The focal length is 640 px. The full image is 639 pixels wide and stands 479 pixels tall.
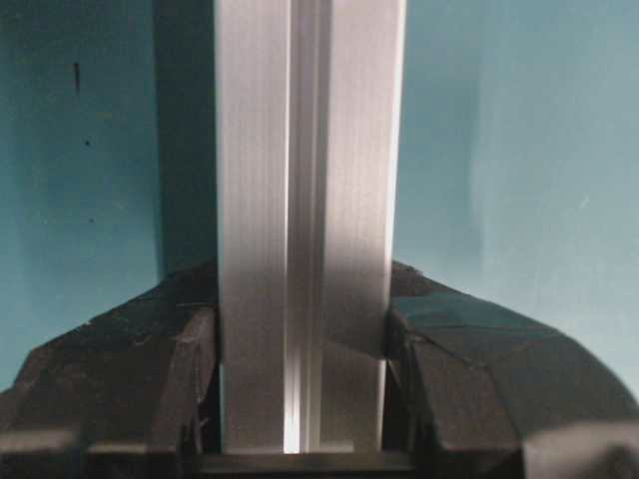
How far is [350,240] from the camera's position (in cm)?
10.8

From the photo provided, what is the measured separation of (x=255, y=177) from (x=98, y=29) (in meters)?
0.068

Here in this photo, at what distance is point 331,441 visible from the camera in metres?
0.117

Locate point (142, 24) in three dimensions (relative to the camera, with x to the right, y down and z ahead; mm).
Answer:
(-38, -49, 146)

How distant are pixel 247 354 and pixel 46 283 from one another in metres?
0.075

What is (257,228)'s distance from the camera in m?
0.107

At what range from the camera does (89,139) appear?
0.152 m

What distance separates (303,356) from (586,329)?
0.295 feet

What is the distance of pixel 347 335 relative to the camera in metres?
0.112

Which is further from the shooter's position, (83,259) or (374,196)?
(83,259)

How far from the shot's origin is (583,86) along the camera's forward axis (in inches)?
6.05

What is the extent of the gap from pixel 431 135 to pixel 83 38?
3.36 inches

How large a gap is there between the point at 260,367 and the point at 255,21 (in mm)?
59

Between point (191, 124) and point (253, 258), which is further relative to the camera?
point (191, 124)

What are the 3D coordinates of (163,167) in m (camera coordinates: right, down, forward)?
(-0.035, -0.017, 0.154)

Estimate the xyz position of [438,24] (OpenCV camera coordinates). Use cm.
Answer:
(3.0, -4.9, 14.8)

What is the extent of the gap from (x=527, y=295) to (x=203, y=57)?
0.102 metres

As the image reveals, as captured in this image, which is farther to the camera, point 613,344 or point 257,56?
point 613,344

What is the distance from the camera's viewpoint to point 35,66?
0.486ft

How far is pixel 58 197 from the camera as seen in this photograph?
0.156 m

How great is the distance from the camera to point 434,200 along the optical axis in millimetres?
158
